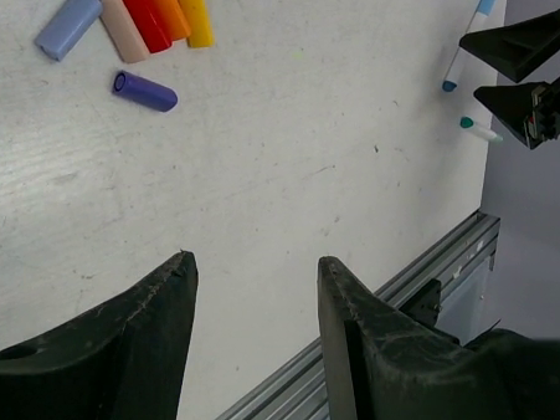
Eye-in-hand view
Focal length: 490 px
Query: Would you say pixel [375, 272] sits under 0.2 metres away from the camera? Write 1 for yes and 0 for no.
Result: 0
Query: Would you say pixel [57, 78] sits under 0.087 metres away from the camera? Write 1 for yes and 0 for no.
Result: 0
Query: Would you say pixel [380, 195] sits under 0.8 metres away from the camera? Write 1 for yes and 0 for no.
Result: 1
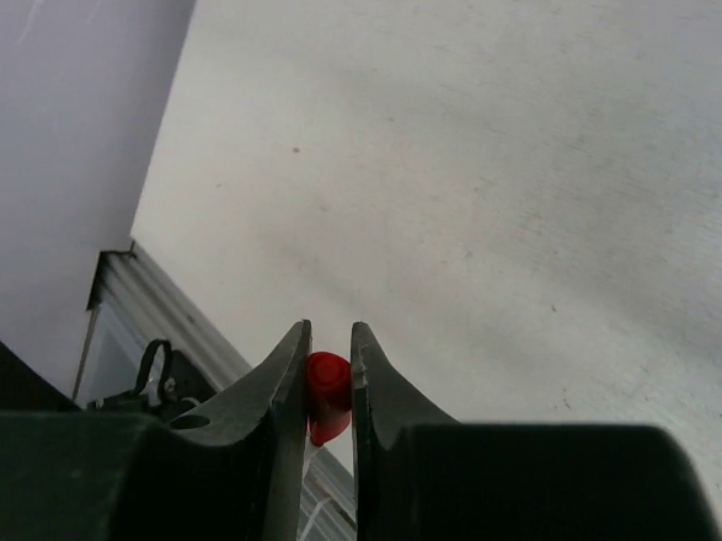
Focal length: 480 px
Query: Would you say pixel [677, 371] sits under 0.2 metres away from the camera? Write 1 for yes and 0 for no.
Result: 0
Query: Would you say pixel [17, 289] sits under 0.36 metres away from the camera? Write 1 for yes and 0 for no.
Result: 0
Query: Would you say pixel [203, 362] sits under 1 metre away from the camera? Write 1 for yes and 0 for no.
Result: 1
